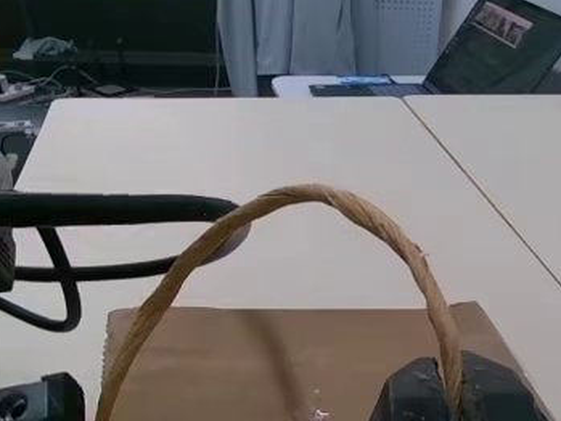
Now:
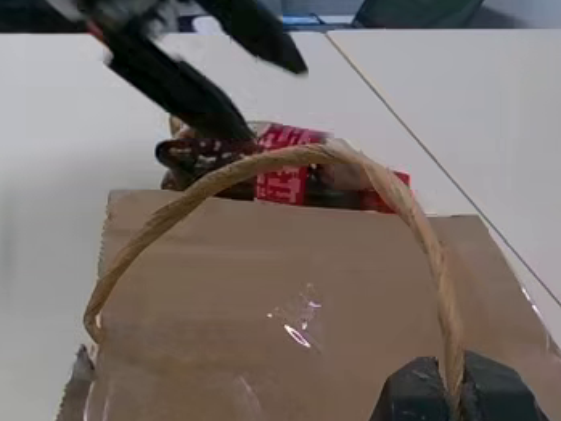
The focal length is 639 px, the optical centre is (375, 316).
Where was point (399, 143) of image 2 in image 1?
[476, 209]
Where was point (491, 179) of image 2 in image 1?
out of view
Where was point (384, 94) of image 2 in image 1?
[461, 159]
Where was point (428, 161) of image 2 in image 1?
[505, 228]
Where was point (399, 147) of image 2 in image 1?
[476, 213]
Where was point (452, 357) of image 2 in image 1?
on the gripper
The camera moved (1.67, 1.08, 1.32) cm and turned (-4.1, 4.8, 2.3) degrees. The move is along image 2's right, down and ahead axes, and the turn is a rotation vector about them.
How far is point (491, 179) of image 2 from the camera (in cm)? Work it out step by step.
Same point in image 1: out of view, so can't triangulate
Estimated depth ≈ 48.6 cm
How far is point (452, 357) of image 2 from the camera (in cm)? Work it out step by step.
Same point in image 1: it moves with the camera, so can't triangulate
Estimated depth ≈ 9.3 cm
